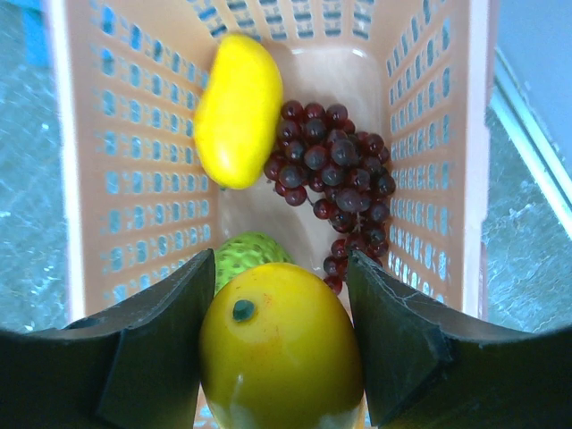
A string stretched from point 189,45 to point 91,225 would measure 15.6 centimetres.
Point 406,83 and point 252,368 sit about 21.5 centimetres from each other.
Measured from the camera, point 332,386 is 9.7 centimetres away.
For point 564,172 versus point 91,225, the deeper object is point 564,172.
